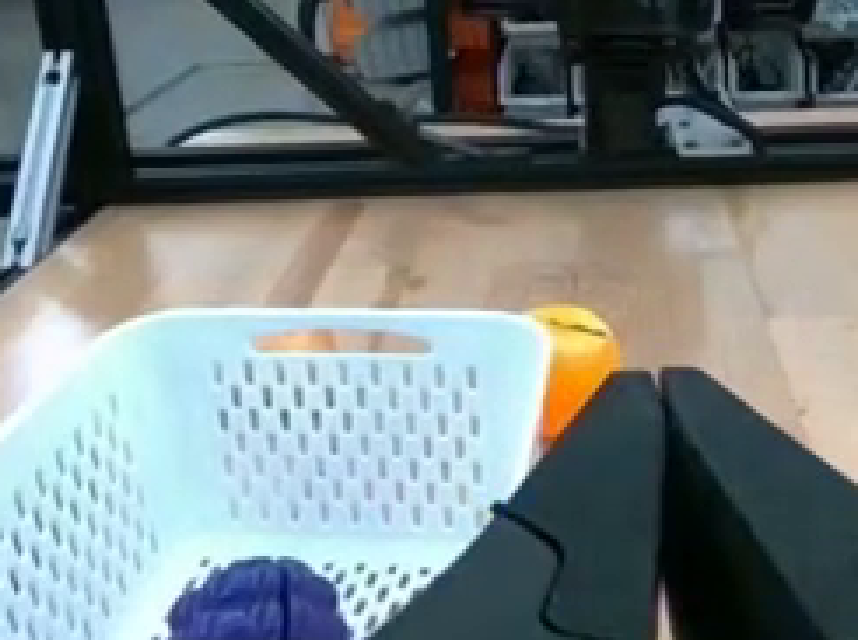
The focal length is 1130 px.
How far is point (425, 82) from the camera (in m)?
2.66
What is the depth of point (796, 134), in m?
0.78
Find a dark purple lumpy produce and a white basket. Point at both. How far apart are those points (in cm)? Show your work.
Dark purple lumpy produce: pixel (267, 603), depth ≈ 29.7 cm
White basket: pixel (211, 449), depth ≈ 38.9 cm
Offset across the image ≈ 4.7 cm
Depth offset = 38.9 − 29.7 = 9.2 cm
Distance = √(offset across the image² + depth offset²) = √(4.7² + 9.2²) = 10.3 cm
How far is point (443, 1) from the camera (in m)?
2.54
